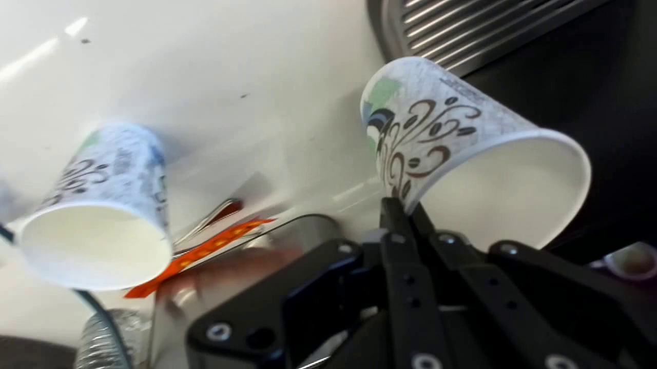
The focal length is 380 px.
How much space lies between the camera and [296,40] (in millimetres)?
300

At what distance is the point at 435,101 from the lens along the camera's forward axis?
6.92 inches

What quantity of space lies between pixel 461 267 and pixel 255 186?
31.1cm

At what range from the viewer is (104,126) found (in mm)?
308

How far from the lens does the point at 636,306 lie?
0.094 m

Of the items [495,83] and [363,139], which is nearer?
[495,83]

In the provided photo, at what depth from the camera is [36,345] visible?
488mm

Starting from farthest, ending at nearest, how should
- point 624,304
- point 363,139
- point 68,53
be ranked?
point 363,139
point 68,53
point 624,304

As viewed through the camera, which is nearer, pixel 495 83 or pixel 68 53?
pixel 68 53

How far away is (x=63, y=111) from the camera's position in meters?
0.295

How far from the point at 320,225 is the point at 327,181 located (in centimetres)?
6.0

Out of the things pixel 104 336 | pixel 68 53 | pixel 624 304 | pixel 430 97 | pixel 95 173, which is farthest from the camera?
pixel 104 336

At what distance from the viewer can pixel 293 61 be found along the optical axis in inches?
12.25

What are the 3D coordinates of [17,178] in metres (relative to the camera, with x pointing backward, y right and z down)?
(-0.324, -0.269, -0.006)

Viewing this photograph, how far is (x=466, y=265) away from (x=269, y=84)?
25.6 cm

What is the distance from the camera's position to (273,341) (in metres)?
0.086

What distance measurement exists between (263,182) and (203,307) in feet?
0.523

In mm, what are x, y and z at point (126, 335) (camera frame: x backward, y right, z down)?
(-464, -252, 184)

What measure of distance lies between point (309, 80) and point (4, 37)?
214mm

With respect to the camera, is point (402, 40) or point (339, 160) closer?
point (402, 40)

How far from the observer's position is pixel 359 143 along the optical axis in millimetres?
387

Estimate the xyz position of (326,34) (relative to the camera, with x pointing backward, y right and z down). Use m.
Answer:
(-0.302, -0.004, -0.122)
